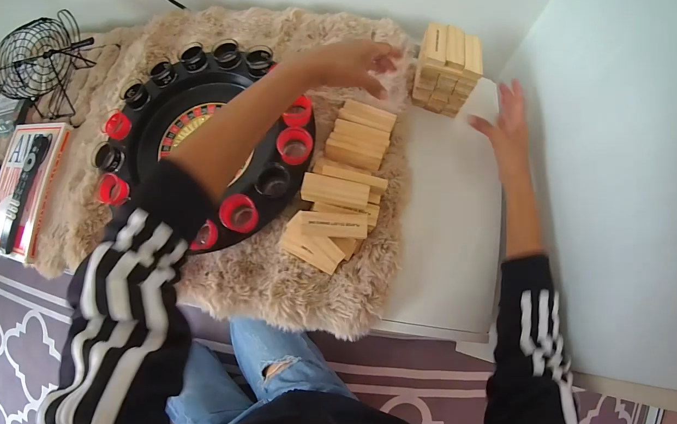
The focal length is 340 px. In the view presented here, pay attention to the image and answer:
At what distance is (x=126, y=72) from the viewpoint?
424mm

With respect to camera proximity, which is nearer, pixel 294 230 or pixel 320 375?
pixel 294 230

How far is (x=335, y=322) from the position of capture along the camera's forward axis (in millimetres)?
358

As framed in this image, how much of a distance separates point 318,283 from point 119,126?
13.03 inches

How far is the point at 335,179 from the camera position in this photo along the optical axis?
0.346 m

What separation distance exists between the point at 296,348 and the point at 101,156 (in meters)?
0.467

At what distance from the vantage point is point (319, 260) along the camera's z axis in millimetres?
358

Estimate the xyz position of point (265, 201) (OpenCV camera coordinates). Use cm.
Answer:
(-7.8, -1.2, 35.8)

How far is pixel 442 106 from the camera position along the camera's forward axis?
17.48 inches

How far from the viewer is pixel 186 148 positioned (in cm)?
23.7

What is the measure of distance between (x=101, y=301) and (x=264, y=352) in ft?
1.549

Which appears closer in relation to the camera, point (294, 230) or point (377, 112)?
point (294, 230)

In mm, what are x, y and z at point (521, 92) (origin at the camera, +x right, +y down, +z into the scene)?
(261, -176, 406)

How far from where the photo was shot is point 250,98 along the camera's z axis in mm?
259

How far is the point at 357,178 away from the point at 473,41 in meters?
0.240

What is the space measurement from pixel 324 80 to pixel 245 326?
0.512m

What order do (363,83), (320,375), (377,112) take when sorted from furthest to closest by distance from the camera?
(320,375), (377,112), (363,83)

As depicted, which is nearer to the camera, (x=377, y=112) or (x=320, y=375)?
(x=377, y=112)

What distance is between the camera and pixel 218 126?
0.805ft

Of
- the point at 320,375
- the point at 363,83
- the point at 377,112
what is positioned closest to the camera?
the point at 363,83

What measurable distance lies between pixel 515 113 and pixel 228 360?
0.731 meters

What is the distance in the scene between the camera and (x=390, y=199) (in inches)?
15.49

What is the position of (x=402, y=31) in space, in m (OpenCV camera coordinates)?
(0.103, -0.282, 0.462)
